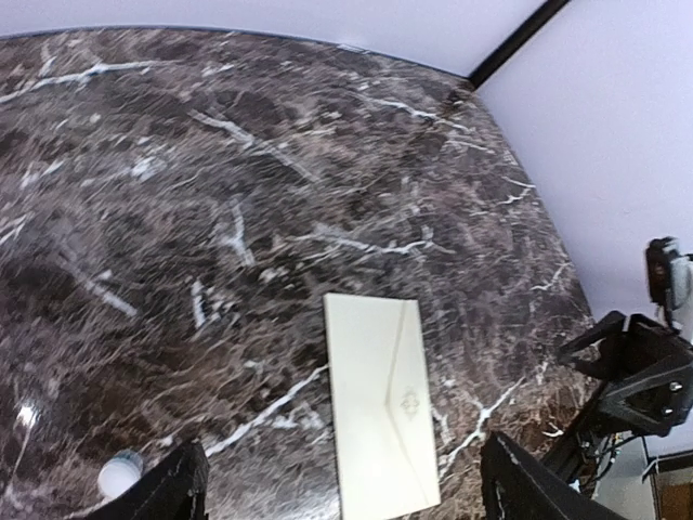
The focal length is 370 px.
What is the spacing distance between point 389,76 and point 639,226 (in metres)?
0.57

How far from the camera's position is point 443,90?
66.6cm

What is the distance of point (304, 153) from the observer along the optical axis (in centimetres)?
41.5

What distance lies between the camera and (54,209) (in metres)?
0.26

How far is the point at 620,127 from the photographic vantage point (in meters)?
0.56

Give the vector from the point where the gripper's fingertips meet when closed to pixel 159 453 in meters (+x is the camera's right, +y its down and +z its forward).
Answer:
(-0.134, 0.088, 0.136)

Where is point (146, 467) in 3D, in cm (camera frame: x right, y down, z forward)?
(-14.0, 15.1, 21.9)

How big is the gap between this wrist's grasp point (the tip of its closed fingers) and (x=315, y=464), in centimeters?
22.1

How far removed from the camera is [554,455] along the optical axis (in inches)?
16.31

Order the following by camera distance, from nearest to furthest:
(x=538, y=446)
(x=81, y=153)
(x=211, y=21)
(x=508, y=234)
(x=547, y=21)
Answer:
(x=81, y=153) → (x=538, y=446) → (x=211, y=21) → (x=508, y=234) → (x=547, y=21)

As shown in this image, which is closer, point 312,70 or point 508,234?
point 312,70

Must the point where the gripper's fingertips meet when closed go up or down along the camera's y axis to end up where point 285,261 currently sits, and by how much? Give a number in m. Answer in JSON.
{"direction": "up", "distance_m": 0.054}

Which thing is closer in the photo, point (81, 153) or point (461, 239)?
point (81, 153)

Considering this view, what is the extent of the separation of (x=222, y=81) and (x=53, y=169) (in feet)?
0.74

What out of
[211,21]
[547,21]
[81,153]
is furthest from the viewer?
[547,21]

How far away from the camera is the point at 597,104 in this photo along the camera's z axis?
593 millimetres

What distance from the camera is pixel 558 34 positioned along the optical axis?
619mm

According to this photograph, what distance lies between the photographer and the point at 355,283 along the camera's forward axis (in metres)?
0.38

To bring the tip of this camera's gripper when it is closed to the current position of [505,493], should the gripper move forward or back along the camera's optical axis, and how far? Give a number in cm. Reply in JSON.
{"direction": "back", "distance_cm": 1.7}

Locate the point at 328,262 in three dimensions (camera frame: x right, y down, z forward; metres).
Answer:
(-0.009, 0.001, 0.370)

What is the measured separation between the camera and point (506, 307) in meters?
0.48

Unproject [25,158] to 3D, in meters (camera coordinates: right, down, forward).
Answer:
(-0.293, -0.096, 0.254)

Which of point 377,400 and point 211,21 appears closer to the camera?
point 377,400

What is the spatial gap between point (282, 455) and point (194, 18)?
0.56m

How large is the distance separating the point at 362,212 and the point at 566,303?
431mm

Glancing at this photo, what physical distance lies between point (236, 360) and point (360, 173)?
26.7 cm

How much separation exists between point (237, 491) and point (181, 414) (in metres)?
0.07
